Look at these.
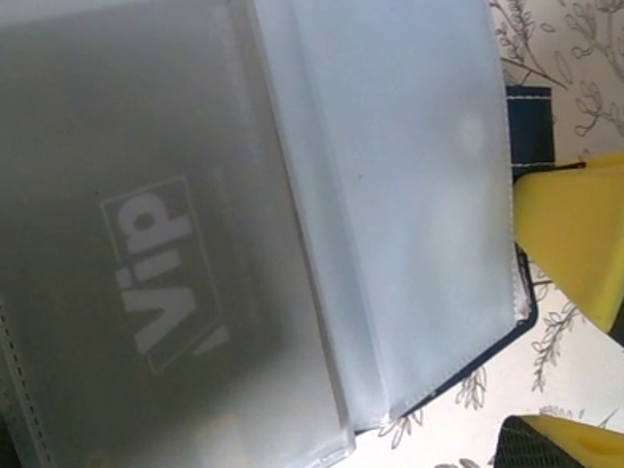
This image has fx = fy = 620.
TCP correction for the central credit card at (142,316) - left: 1.8 cm, up: 1.5 cm
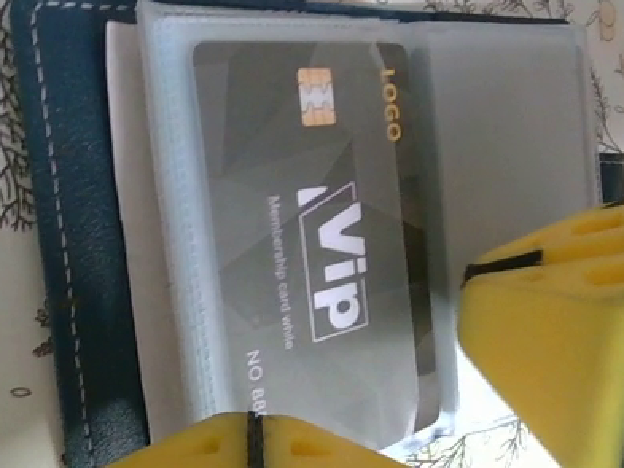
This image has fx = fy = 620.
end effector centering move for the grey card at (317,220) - right: 1.3 cm, up: 1.9 cm
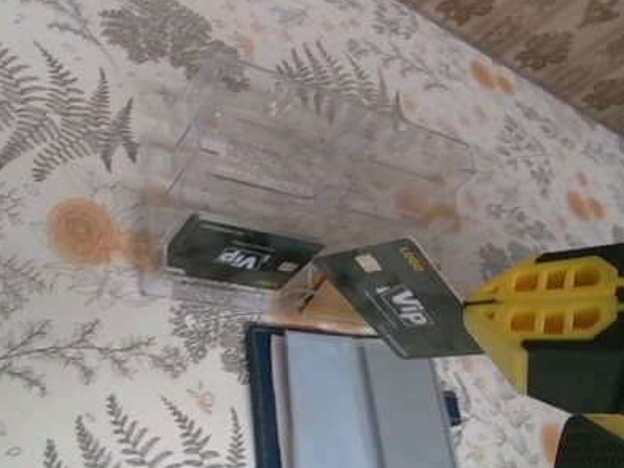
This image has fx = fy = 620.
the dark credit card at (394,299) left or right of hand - right
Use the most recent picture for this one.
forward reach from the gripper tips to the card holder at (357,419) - 21.9 cm
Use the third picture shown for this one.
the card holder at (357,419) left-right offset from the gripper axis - right: 6.8 cm
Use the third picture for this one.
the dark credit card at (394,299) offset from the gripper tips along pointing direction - 18.0 cm
